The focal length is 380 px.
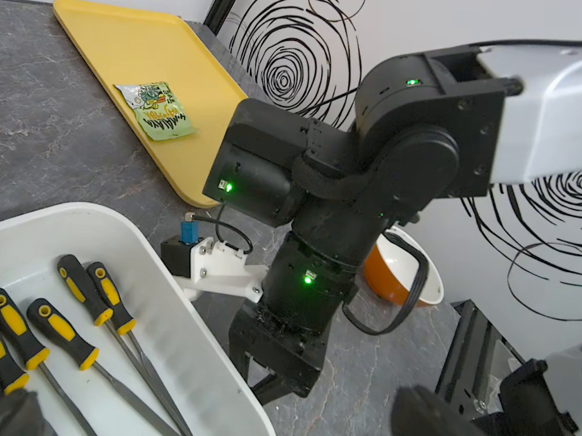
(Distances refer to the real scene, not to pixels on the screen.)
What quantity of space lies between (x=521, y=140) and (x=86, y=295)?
11.77 inches

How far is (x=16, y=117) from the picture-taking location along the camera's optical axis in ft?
1.131

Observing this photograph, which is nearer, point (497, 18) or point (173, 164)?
point (173, 164)

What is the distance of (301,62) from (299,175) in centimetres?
60.0

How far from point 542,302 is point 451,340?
18.1 centimetres

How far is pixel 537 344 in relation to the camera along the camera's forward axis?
72.4 centimetres

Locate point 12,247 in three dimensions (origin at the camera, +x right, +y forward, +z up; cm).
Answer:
(-20.0, 24.1, -2.1)

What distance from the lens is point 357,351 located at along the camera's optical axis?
484 millimetres

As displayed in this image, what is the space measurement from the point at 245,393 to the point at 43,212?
0.622ft

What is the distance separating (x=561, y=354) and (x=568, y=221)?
331 millimetres

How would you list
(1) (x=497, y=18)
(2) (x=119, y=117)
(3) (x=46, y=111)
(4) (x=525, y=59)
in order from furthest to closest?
1. (1) (x=497, y=18)
2. (2) (x=119, y=117)
3. (3) (x=46, y=111)
4. (4) (x=525, y=59)

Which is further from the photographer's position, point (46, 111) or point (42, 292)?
point (46, 111)

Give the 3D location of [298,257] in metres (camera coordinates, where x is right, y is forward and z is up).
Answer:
(0.003, 0.271, -0.025)

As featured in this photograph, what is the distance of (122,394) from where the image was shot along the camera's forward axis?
273mm

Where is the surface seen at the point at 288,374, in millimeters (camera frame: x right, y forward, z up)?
(-4, 271, -99)

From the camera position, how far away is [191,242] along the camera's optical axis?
31.5cm

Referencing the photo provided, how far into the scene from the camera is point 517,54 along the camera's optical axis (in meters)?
0.225

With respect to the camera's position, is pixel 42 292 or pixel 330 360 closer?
pixel 42 292

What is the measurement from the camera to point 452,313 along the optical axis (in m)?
0.686

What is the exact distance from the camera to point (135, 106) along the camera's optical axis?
0.466 m

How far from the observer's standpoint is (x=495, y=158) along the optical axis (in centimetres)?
21.7

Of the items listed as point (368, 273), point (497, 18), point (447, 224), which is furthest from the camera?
point (447, 224)

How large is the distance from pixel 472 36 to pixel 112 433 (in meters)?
0.689
